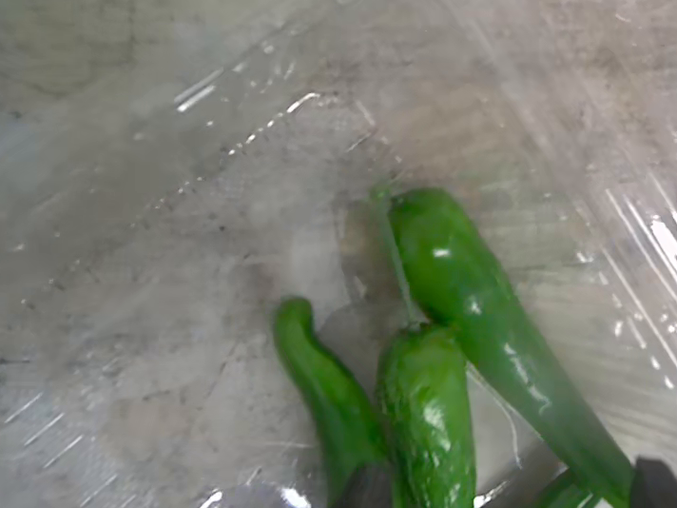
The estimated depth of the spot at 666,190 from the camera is 0.191 m.
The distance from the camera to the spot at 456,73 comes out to 0.175 m.
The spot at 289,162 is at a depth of 0.169 m.
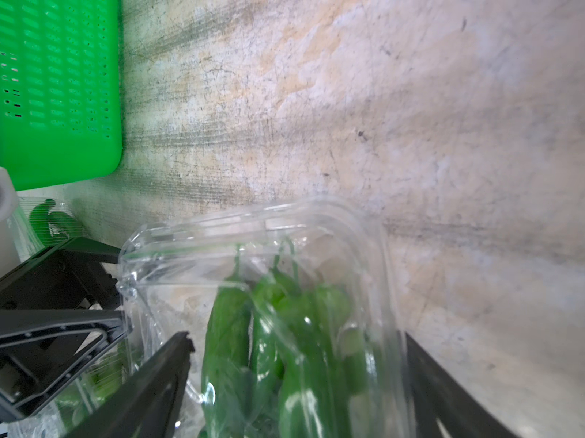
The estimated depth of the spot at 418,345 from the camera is 0.085 m.
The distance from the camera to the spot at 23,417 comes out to 0.141 m.
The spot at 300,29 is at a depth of 0.134 m.
